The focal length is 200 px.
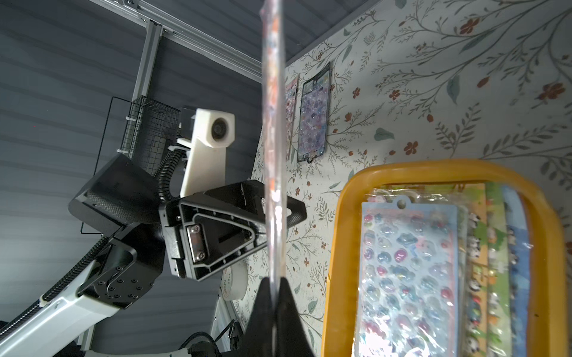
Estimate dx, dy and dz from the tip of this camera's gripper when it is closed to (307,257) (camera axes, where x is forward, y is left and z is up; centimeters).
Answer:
(27.6, -5.7, -9.2)

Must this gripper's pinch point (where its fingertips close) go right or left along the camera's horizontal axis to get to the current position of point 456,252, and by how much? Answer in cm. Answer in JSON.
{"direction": "right", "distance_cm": 14.0}

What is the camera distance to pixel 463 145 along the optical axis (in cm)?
20.4

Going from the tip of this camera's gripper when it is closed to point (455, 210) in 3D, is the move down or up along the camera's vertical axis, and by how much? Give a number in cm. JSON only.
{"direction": "up", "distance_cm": 2.4}

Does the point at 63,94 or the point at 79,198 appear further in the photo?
the point at 63,94

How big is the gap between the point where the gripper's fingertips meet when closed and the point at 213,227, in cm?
8.4

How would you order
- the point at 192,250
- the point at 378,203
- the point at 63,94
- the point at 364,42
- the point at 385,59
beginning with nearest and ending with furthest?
the point at 192,250 < the point at 378,203 < the point at 385,59 < the point at 364,42 < the point at 63,94

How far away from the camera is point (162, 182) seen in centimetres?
17.7

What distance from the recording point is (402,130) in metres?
0.261

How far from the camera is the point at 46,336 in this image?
221mm

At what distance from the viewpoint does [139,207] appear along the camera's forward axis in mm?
196

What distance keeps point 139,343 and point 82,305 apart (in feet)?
2.069

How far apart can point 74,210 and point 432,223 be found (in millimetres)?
318

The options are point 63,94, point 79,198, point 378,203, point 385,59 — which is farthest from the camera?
point 63,94

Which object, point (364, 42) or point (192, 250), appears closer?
point (192, 250)

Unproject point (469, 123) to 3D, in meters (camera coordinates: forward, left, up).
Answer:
(0.202, -0.196, 0.048)

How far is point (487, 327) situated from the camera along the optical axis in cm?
14.2

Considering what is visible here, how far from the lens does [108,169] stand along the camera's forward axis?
188 mm

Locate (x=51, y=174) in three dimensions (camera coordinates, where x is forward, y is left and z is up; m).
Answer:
(0.518, 0.585, 0.001)

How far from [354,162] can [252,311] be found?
0.949 feet

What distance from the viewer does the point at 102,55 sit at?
543mm

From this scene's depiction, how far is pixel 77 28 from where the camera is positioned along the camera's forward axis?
1.686ft

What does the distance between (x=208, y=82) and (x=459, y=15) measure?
2.085 feet

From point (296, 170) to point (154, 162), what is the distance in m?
0.437

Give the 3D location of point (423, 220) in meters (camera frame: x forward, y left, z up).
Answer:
(0.180, -0.132, -0.038)

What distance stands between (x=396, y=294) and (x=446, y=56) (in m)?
0.252

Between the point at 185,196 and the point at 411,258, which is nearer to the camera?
the point at 185,196
